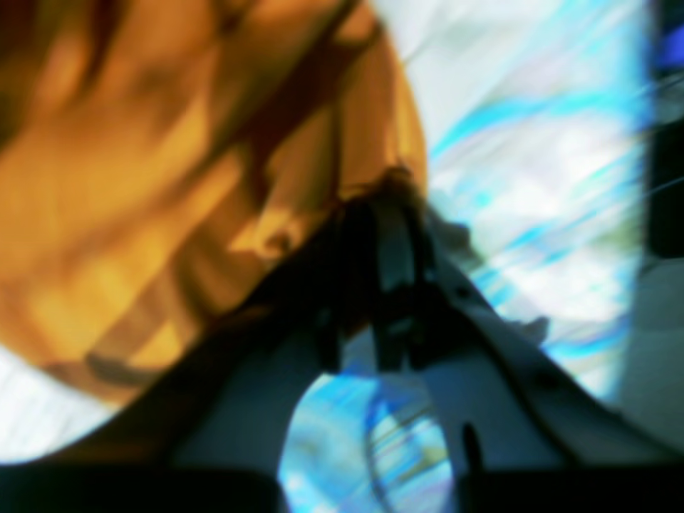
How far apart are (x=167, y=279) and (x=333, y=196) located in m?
0.062

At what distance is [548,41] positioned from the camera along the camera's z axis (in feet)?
0.285

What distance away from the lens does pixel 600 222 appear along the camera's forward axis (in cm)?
10.0

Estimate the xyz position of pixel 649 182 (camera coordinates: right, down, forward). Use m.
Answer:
(0.081, -0.020, 0.095)

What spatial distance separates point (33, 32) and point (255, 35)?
0.057m

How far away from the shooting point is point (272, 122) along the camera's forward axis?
0.104 metres

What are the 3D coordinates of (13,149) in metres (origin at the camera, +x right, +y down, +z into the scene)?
(-0.093, -0.030, 0.118)

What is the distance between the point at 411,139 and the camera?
98mm

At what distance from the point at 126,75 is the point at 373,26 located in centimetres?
6.5

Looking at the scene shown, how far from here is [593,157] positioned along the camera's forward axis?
9.4cm

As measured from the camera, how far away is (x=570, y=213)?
0.101 m

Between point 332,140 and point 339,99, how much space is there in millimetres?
10

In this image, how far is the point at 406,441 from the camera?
145 mm

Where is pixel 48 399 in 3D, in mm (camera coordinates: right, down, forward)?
(-117, 57, 164)

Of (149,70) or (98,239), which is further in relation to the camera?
(98,239)

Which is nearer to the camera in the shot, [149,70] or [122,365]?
[149,70]

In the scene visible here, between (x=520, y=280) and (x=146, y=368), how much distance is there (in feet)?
0.428

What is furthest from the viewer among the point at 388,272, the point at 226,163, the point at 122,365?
the point at 122,365

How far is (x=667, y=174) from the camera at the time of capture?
93mm

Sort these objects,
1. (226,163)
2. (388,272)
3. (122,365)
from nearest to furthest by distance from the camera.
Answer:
(388,272) < (226,163) < (122,365)

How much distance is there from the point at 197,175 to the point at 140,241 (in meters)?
0.030

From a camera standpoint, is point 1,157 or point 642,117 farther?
point 1,157

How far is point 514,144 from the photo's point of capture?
97 millimetres
